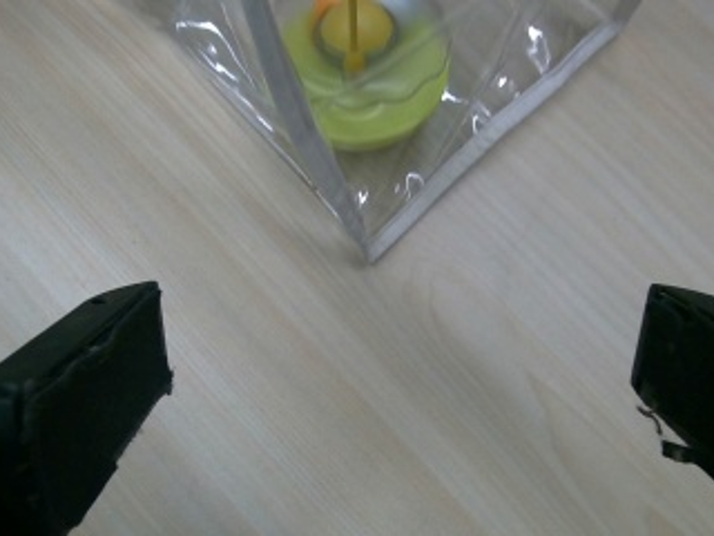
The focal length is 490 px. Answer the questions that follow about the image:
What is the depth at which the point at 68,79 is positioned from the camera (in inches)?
10.39

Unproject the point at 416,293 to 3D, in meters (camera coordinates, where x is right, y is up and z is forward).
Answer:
(0.031, -0.013, 0.251)

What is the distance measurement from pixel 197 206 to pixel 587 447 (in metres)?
0.235

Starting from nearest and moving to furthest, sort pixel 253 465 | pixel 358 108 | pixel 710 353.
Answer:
pixel 710 353 < pixel 253 465 < pixel 358 108

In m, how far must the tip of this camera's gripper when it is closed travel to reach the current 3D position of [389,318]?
0.138

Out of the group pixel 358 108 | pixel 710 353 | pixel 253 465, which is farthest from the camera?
pixel 358 108

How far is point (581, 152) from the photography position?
0.265 m

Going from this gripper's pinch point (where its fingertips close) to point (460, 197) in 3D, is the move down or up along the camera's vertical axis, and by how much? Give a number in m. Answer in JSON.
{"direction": "up", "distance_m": 0.044}

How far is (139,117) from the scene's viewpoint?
10.29 inches

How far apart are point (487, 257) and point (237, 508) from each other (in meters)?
0.177

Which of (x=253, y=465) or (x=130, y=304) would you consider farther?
(x=253, y=465)

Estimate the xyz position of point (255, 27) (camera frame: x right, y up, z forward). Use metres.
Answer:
(-0.027, 0.064, 0.128)

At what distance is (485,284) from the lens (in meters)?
0.253

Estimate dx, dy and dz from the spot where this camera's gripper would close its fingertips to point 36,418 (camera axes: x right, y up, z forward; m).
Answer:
(-0.047, -0.012, -0.054)

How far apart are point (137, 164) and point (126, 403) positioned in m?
0.213

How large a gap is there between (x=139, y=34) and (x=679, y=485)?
372 mm

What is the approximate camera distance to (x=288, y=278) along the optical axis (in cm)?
25.1

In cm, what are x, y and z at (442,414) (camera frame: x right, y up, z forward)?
(4.3, -7.3, 24.3)

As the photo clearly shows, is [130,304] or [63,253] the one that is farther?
[63,253]

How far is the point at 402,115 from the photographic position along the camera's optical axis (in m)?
0.258

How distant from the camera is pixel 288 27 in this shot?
0.269m

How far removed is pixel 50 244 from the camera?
0.250 metres

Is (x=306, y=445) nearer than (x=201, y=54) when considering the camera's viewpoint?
Yes

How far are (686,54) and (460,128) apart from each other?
142 millimetres

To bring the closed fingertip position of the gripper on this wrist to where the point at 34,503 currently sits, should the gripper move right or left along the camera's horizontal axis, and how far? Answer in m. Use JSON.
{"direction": "left", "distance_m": 0.048}

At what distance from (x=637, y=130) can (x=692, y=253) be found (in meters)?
0.073

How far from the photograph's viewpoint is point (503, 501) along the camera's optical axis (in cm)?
23.8
